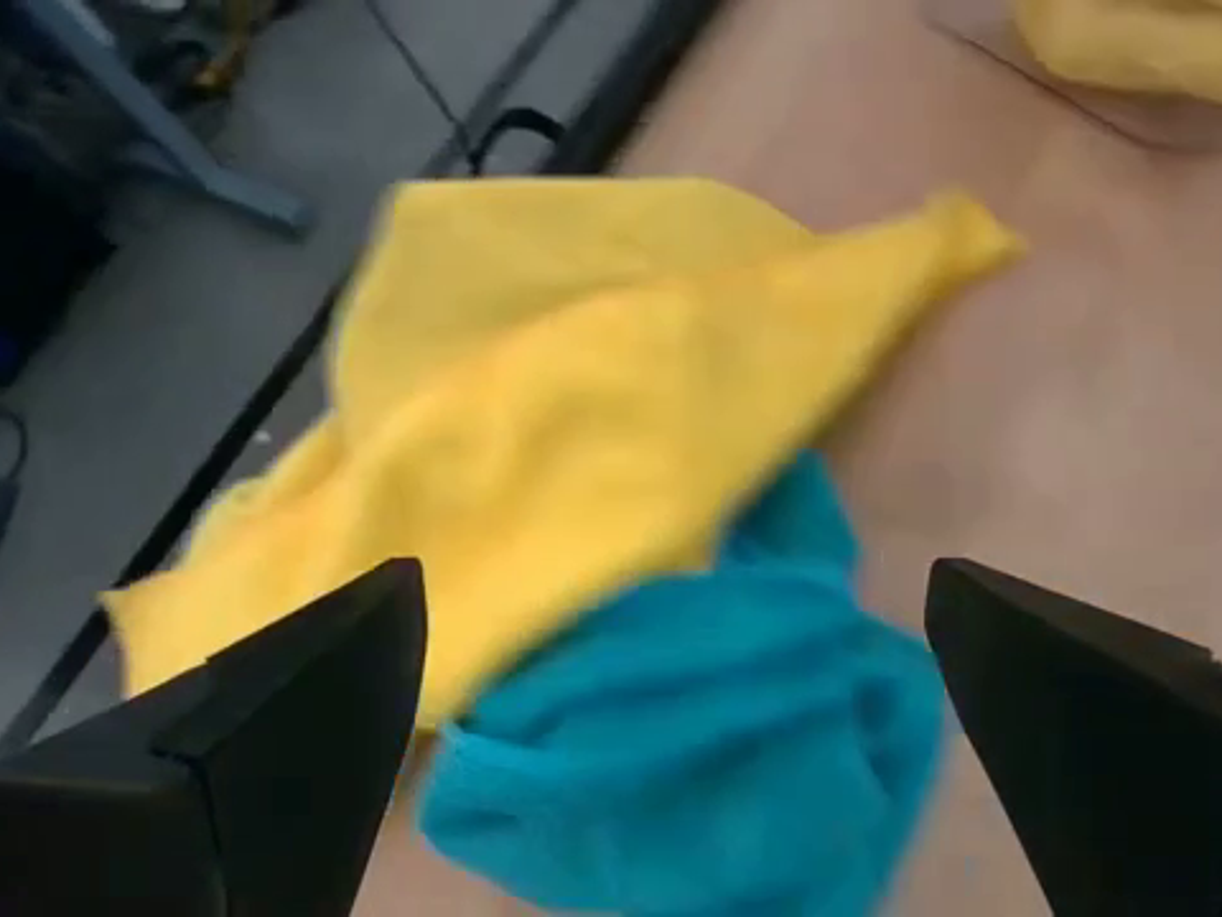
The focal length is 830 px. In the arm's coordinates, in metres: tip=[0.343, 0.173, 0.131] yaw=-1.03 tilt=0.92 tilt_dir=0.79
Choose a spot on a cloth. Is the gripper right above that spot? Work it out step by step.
Cloth: at (686, 767)
Spot straight below the gripper: (783, 759)
Offset right in the image ≈ -0.022 m
Offset up in the image ≈ -0.002 m
Image right, in the arm's axes = (cos(yaw), sin(yaw)) = (cos(-1.03), sin(-1.03)) = (0.515, -0.857)
Image up, in the arm's axes = (-sin(yaw), cos(yaw)) = (0.857, 0.515)
Move = offset right · image right + offset up · image up = -0.022 · (0.515, -0.857) + (-0.002) · (0.857, 0.515) = (-0.013, 0.018) m
New position = tip + move = (0.343, 0.173) + (-0.013, 0.018) = (0.330, 0.191) m
Distance to move = √((-0.013)² + 0.018²) = 0.022 m
Lined up (within 0.02 m)? 0.022 ≥ 0.02, so no
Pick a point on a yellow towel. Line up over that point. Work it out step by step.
Yellow towel: at (607, 340)
Spot straight below the gripper: (783, 759)
Offset right in the image ≈ -0.032 m
Offset up in the image ≈ 0.108 m
Image right, in the arm's axes = (cos(yaw), sin(yaw)) = (cos(-1.03), sin(-1.03)) = (0.515, -0.857)
Image up, in the arm's axes = (-sin(yaw), cos(yaw)) = (0.857, 0.515)
Move = offset right · image right + offset up · image up = -0.032 · (0.515, -0.857) + 0.108 · (0.857, 0.515) = (0.076, 0.083) m
New position = tip + move = (0.343, 0.173) + (0.076, 0.083) = (0.419, 0.256) m
Distance to move = √(0.076² + 0.083²) = 0.113 m
Lined up before moving (within 0.02 m)? 0.113 ≥ 0.02, so no
